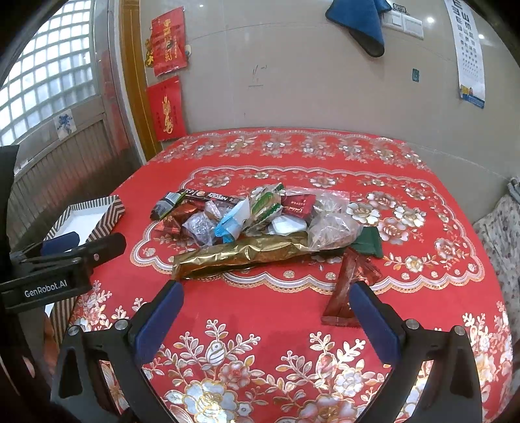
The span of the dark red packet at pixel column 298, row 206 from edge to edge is 4.0 centimeters.
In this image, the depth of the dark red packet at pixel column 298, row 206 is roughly 25.4 centimeters.
